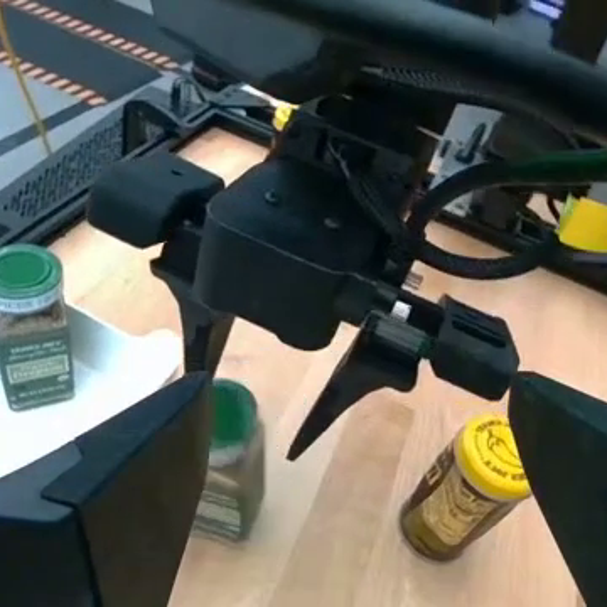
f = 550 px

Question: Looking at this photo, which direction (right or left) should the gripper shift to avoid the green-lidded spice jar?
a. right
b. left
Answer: a.

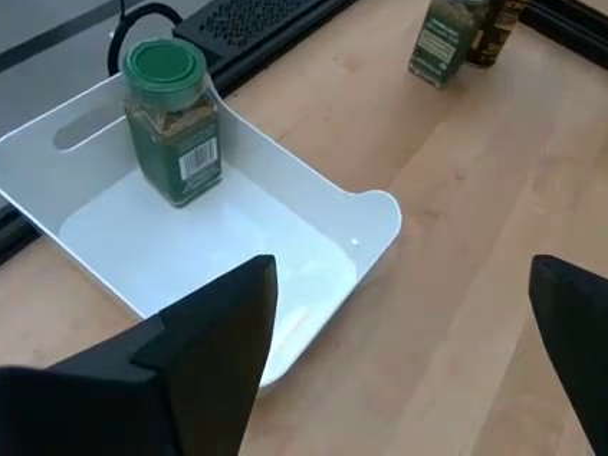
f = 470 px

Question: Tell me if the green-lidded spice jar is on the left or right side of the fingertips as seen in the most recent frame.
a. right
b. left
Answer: a.

